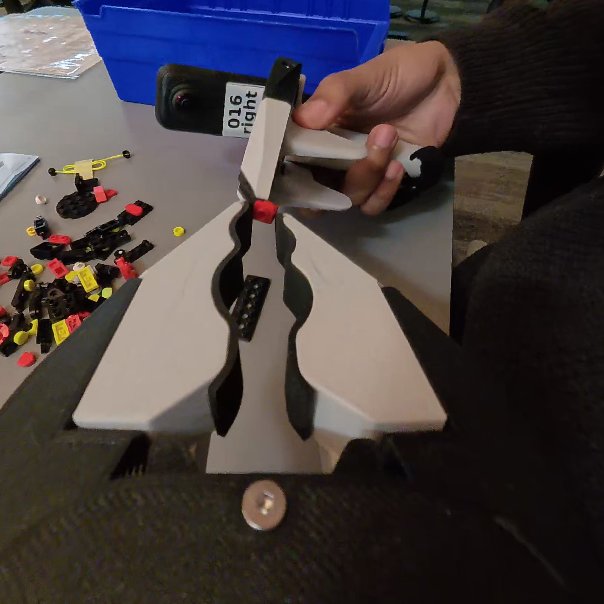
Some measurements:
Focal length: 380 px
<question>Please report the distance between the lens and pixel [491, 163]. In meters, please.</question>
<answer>Close to 1.571 m.</answer>
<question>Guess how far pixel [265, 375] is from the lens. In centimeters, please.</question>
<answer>Looks like 21.9 cm.</answer>
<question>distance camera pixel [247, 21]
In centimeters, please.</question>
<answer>That's 28.8 cm.</answer>
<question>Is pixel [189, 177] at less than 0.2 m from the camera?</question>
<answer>no</answer>
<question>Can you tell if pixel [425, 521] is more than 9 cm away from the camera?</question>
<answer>no</answer>
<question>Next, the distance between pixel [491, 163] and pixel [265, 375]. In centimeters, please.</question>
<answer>Approximately 169.4 cm.</answer>
